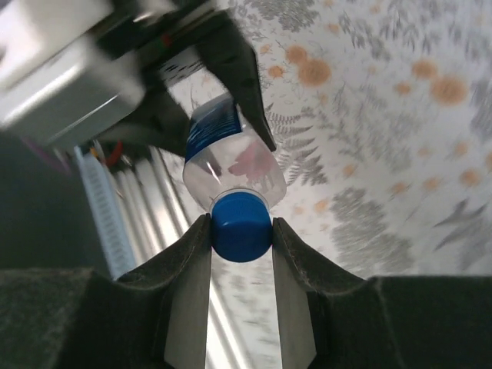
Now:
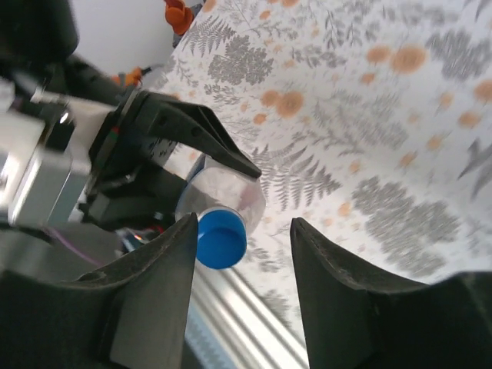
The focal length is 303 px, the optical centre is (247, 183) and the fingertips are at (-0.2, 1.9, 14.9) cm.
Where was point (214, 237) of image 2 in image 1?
[239, 231]
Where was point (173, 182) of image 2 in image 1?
[177, 116]
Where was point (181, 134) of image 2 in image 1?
[235, 79]
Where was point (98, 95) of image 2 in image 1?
out of view
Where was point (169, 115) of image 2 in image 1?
[240, 57]
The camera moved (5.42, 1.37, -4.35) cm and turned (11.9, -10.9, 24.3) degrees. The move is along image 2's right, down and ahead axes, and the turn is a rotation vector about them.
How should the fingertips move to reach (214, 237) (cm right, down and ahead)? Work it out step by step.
Same point in image 1: (239, 231)
Lens distortion: small
Corrected for the turn = (239, 231) rotated by (-11.9, 10.9, -24.3) degrees = (333, 285)
Shift in x = 333 − 214 = 119 px
Pixels from centre = 333 − 247 = 86 px
Depth = (focal length × move right − pixels from centre × move ahead) ÷ shift = (303 × 5.42 − 86 × (-4.35)) ÷ 119 = (1642.26 − (-374.1)) ÷ 119 = 2016.36 ÷ 119 = 16.9 cm
Right of the camera = (x − centre x) × depth ÷ focal length = (214 − 247) × 16.9 ÷ 303 = -1.8 cm
Down from the camera = (y − centre y) × depth ÷ focal length = (237 − 183) × 16.9 ÷ 303 = 3.0 cm
From the fingertips = (right, down, depth) − fingertips = (-1.8, 3.0, 16.9) − (-0.2, 1.9, 14.9) = (-1.6, 1.1, 2.0) cm
Is that point where the fingertips would close? no
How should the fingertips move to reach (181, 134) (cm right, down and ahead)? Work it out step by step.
Same point in image 1: (235, 79)
Lens distortion: small
Corrected for the turn = (235, 79) rotated by (-11.9, 10.9, -24.3) degrees = (263, 146)
Shift in x = 263 − 181 = 82 px
Pixels from centre = 263 − 247 = 16 px
Depth = (focal length × move right − pixels from centre × move ahead) ÷ shift = (303 × 5.42 − 16 × (-4.35)) ÷ 82 = (1642.26 − (-69.6)) ÷ 82 = 1711.86 ÷ 82 = 20.9 cm
Right of the camera = (x − centre x) × depth ÷ focal length = (181 − 247) × 20.9 ÷ 303 = -4.6 cm
Down from the camera = (y − centre y) × depth ÷ focal length = (134 − 183) × 20.9 ÷ 303 = -3.4 cm
From the fingertips = (right, down, depth) − fingertips = (-4.6, -3.4, 20.9) − (-0.2, 1.9, 14.9) = (-4.4, -5.3, 6.0) cm
Is that point where the fingertips would close? no
